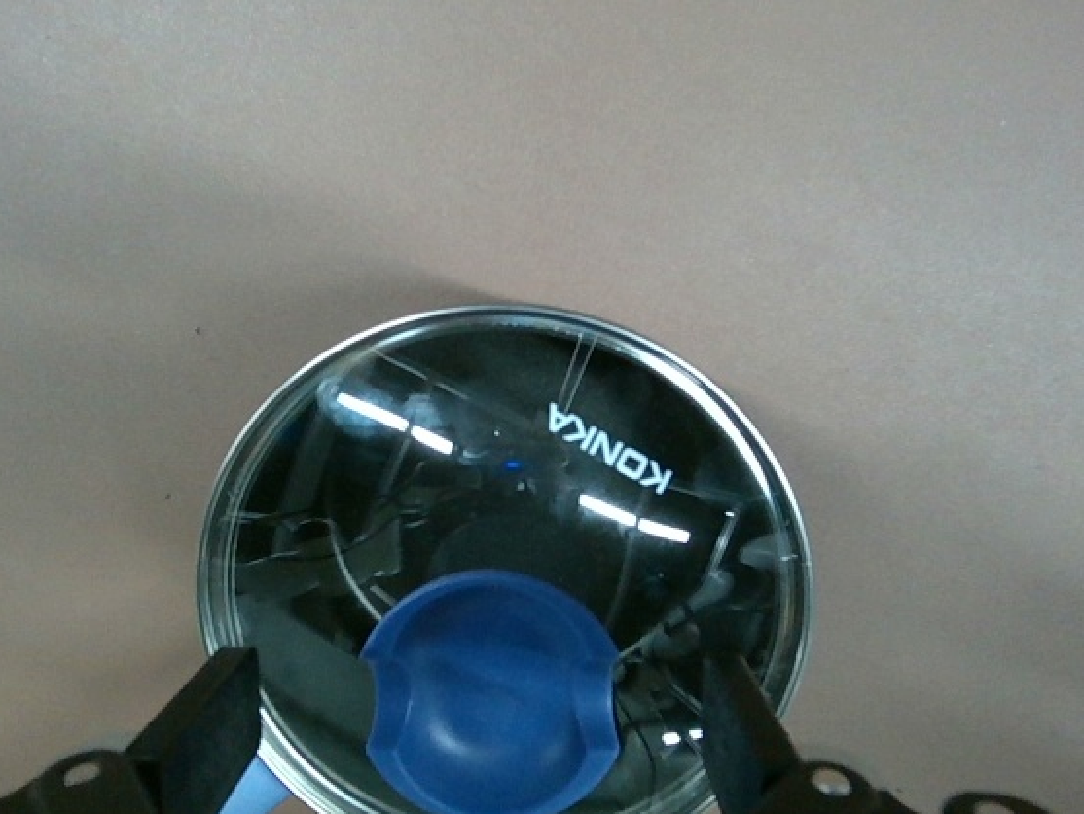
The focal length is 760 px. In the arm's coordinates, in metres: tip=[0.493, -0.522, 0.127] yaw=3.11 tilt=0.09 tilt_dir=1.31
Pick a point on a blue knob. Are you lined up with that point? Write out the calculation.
Blue knob: at (489, 696)
Where the gripper would land: (483, 688)
Gap right in the image ~ 0.001 m
Gap up in the image ~ -0.002 m
Image right, in the arm's axes = (cos(yaw), sin(yaw)) = (cos(3.11), sin(3.11)) = (-1.000, 0.032)
Image up, in the arm's axes = (-sin(yaw), cos(yaw)) = (-0.032, -1.000)
Move = gap right * image right + gap up * image up = 0.001 * (-1.000, 0.032) + (-0.002) * (-0.032, -1.000) = (-0.001, 0.002) m
New position = tip + move = (0.493, -0.522) + (-0.001, 0.002) = (0.492, -0.520) m
Length of the move = sqrt((-0.001)**2 + 0.002**2) = 0.002 m
Lined up (within 0.02 m)? 0.002 < 0.02, so yes
